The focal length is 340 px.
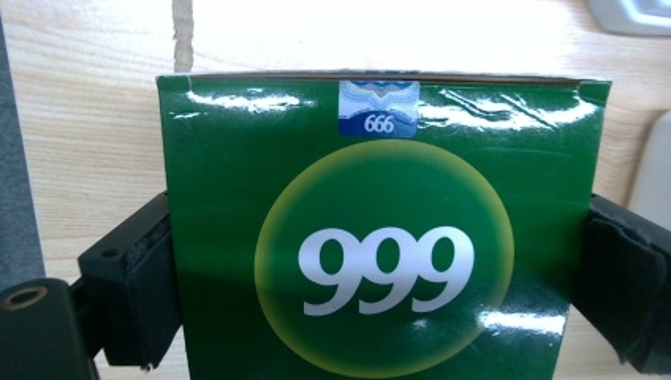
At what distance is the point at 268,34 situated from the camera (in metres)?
0.165

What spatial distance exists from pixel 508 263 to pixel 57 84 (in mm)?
198

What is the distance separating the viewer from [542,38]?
18.5 centimetres

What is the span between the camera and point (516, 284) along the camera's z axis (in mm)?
73

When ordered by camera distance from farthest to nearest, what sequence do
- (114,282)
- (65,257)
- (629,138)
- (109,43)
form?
1. (629,138)
2. (65,257)
3. (109,43)
4. (114,282)

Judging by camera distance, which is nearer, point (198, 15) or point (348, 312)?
point (348, 312)

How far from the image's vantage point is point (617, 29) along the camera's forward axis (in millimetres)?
186

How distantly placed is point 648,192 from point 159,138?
28.2 cm

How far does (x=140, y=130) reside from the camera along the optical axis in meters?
0.169

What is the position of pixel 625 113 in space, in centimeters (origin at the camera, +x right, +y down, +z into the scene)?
(17.4, -4.6, 20.4)

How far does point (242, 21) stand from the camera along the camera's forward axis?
0.532 feet

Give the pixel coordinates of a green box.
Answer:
(380, 238)

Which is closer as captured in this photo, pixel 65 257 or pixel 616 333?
pixel 616 333

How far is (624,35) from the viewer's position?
7.51 inches

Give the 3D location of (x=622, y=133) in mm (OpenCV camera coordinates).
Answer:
(175, -34, 208)

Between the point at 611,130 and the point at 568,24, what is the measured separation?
0.071 m

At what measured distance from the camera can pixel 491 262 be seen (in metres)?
0.072

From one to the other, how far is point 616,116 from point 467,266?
0.203 m
